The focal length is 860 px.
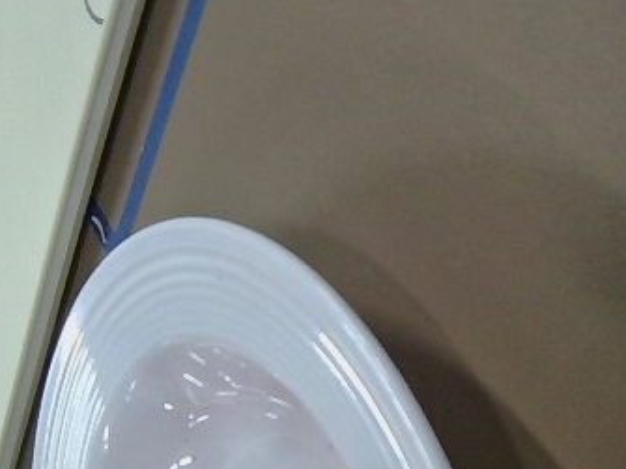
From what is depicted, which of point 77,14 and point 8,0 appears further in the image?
point 8,0

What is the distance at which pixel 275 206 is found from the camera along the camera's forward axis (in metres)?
0.248

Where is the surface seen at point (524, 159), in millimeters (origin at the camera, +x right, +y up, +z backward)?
(43, 15, -175)

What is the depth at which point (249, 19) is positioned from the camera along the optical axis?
0.258 m

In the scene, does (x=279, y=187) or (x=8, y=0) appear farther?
(x=8, y=0)

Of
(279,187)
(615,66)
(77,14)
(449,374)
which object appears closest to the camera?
(615,66)

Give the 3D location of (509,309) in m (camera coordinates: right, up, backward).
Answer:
(0.041, -0.016, -0.177)

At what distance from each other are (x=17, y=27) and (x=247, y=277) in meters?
0.262

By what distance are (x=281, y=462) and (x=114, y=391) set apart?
59mm

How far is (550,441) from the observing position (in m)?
0.168

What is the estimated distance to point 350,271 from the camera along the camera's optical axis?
0.723 feet

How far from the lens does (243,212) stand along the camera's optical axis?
261 mm

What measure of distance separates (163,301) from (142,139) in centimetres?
10.5

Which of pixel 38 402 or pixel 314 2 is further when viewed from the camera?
pixel 38 402

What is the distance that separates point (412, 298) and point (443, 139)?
0.124 feet

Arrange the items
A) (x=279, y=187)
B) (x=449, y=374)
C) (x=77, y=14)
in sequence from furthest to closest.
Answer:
(x=77, y=14), (x=279, y=187), (x=449, y=374)

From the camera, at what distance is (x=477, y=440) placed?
18.5 cm

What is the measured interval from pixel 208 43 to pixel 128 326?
93 millimetres

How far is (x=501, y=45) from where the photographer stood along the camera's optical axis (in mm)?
180

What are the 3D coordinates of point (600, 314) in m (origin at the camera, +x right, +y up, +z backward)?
(0.055, -0.015, -0.159)

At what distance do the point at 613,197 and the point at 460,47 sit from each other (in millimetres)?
53

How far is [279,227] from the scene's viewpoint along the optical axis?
0.246m

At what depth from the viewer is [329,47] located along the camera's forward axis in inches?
8.96
